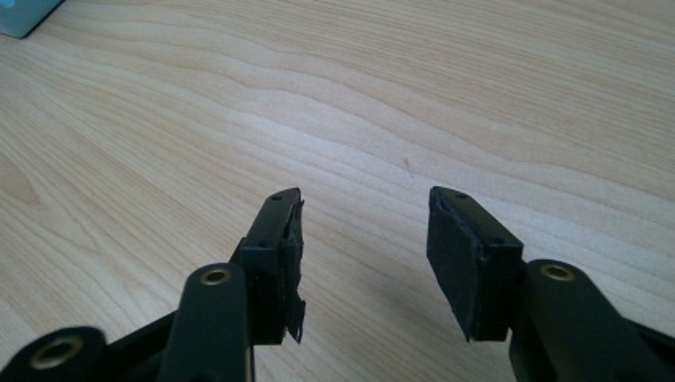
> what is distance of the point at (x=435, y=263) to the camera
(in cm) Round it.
9
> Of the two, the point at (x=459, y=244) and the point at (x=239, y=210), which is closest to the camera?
point at (x=459, y=244)
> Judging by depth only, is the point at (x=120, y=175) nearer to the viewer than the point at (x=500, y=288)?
No
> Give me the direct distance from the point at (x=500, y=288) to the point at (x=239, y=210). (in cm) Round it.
11
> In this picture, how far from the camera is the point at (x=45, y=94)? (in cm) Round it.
21
